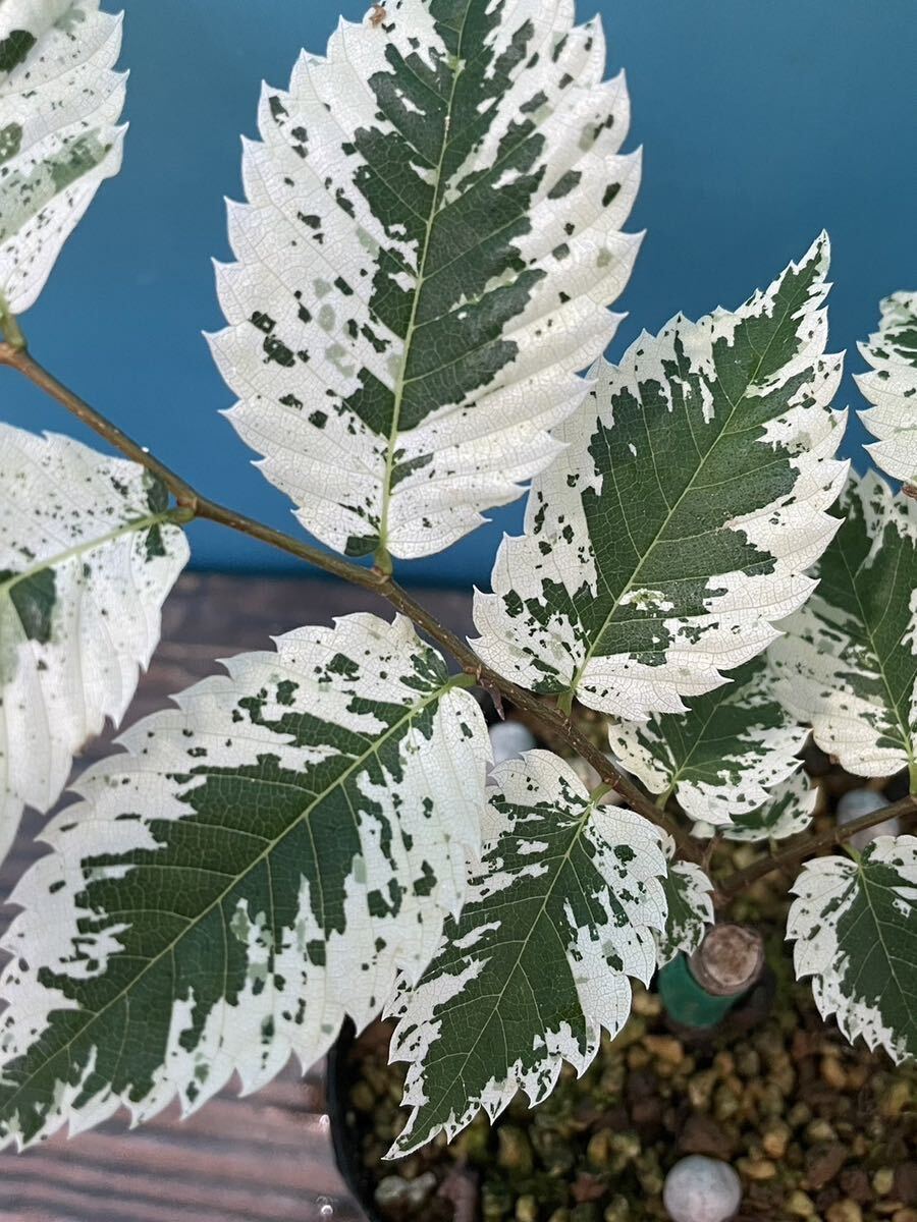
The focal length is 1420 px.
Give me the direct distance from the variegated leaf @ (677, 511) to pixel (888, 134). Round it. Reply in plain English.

About 10 centimetres apart.

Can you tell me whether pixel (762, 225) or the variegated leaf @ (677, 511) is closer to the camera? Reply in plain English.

Should be the variegated leaf @ (677, 511).

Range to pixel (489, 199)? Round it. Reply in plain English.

I'd say 15 centimetres.

